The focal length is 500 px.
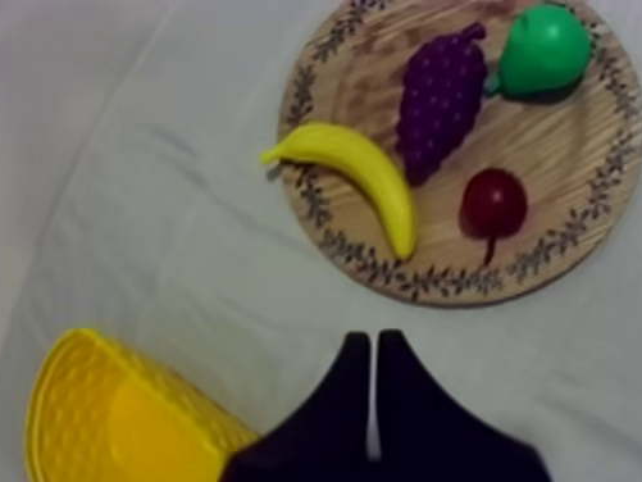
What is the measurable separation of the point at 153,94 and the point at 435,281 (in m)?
0.39

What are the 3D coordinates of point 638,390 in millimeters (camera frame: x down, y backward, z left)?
(118, -318, -248)

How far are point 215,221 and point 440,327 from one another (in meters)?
0.24

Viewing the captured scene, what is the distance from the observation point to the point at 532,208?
1.215 ft

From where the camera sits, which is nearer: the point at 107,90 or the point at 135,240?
the point at 135,240

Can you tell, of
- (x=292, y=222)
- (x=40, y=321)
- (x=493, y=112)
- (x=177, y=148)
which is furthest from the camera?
(x=40, y=321)

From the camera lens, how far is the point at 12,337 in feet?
1.91

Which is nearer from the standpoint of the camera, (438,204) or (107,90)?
(438,204)

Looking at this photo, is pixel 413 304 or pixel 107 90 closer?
pixel 413 304

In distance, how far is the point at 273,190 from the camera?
46.4 centimetres

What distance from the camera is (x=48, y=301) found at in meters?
0.56

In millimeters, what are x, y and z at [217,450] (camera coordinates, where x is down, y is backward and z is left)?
(145, -317, 74)

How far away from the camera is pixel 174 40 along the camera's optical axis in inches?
21.63

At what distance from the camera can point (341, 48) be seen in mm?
454

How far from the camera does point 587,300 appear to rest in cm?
34.6

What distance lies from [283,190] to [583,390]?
0.32 m

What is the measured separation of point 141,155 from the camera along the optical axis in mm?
534

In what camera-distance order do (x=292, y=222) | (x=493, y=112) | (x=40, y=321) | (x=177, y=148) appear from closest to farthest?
(x=493, y=112) < (x=292, y=222) < (x=177, y=148) < (x=40, y=321)

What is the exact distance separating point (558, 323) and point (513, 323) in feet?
0.12

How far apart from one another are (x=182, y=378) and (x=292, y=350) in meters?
0.11

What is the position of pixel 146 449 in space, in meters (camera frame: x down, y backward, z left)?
(0.218, -0.468, 0.188)

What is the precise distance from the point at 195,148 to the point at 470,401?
36.5 cm

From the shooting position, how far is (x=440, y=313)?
39.1 cm
